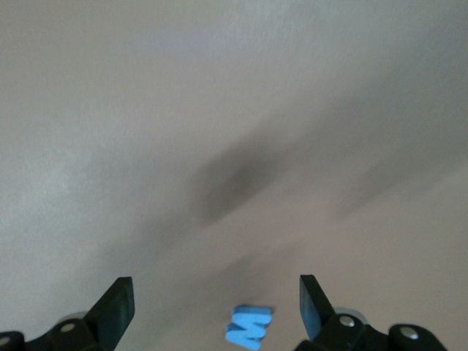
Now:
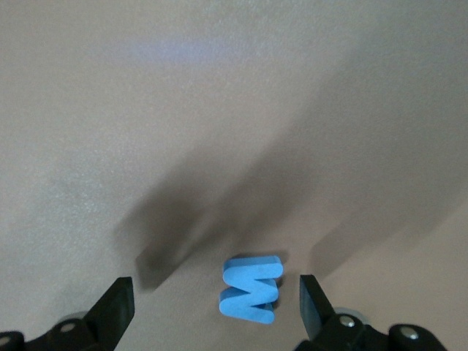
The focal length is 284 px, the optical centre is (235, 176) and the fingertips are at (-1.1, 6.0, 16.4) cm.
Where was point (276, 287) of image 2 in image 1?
[264, 328]
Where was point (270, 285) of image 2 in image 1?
[261, 327]
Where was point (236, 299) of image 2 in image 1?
[237, 332]
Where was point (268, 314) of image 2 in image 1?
[256, 344]
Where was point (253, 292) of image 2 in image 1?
[249, 329]
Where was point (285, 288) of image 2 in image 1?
[270, 328]
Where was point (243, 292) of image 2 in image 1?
[242, 329]
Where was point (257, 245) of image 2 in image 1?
[256, 300]
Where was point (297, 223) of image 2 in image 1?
[285, 290]
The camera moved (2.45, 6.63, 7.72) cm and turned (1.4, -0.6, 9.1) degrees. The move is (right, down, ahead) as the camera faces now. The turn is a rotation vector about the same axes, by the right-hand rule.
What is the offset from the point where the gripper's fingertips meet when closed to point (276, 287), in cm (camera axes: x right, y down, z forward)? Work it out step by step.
Same point in image 1: (264, 328)
Lens distortion: small
Without the rotation = (264, 328) rotated by (-1.4, 0.6, -9.1) degrees = (292, 330)
Parallax in y = 330 - 287 = 43 px
Pixels from centre = 330 - 176 = 154 px
Depth = (focal length * move down - pixels from centre * move ahead) / parallax = (284 * 6.63 - 154 * 7.72) / 43 = (1882.92 - 1188.88) / 43 = 694.04 / 43 = 16.1 cm
Right of the camera = (x - centre x) * depth / focal length = (276 - 235) * 16.1 / 284 = 2.3 cm
Down from the camera = (y - centre y) * depth / focal length = (287 - 176) * 16.1 / 284 = 6.3 cm
From the fingertips = (right, down, depth) - fingertips = (2.3, 6.3, 16.1) - (-1.1, 6.0, 16.4) = (3.4, 0.3, -0.3) cm
If I closed now, would that point be between the fingertips? maybe
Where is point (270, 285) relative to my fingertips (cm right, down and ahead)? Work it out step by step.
Same point in image 1: (261, 327)
Lens distortion: small
Without the rotation = (261, 327) rotated by (-1.4, 0.6, -9.1) degrees = (289, 330)
Parallax in y = 330 - 285 = 45 px
Pixels from centre = 330 - 176 = 154 px
Depth = (focal length * move down - pixels from centre * move ahead) / parallax = (284 * 6.63 - 154 * 7.72) / 45 = (1882.92 - 1188.88) / 45 = 694.04 / 45 = 15.4 cm
Right of the camera = (x - centre x) * depth / focal length = (270 - 235) * 15.4 / 284 = 1.9 cm
Down from the camera = (y - centre y) * depth / focal length = (285 - 176) * 15.4 / 284 = 5.9 cm
From the fingertips = (right, down, depth) - fingertips = (1.9, 5.9, 15.4) - (-1.1, 6.0, 16.4) = (3.0, -0.1, -1.0) cm
If I closed now, would that point be between the fingertips? maybe
